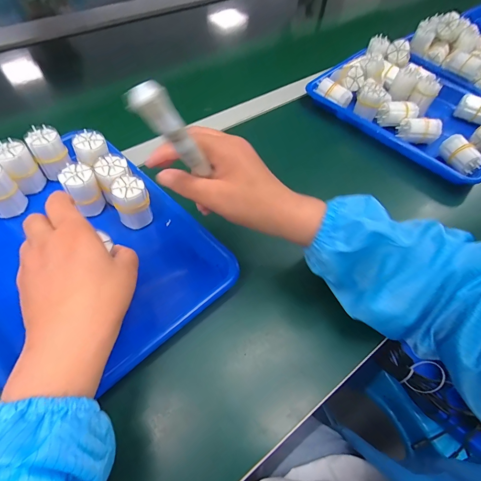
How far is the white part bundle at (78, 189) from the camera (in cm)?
38.0
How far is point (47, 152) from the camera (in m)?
0.383
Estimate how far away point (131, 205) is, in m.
0.360
